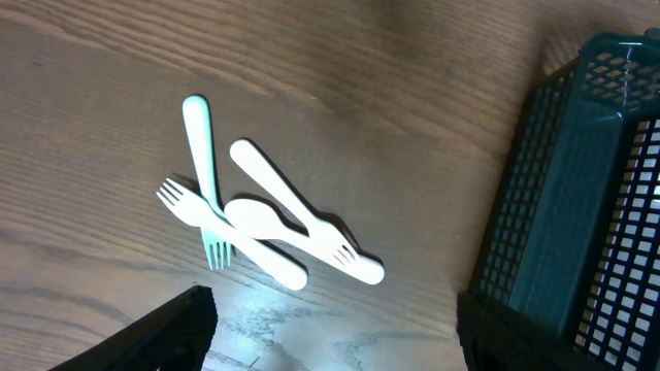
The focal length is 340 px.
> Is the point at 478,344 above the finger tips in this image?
No.
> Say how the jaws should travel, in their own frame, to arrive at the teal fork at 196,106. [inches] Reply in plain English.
Should be 4.9 in to the left, 0.1 in up and 9.3 in forward.
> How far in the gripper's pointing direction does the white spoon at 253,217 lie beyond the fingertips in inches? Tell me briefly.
Around 7.6 in forward.
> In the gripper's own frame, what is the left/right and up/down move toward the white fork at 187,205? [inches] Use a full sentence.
Move the gripper 5.1 in to the left and 3.0 in down.
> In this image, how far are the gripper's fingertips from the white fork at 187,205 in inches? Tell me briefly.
It measures 9.5 in.
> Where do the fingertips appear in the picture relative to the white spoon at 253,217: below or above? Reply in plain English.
In the picture, the fingertips are below the white spoon at 253,217.
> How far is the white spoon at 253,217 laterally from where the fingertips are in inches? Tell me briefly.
From here, 2.9 in to the left.
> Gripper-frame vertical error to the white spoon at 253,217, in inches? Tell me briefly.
You'd move 3.5 in down.
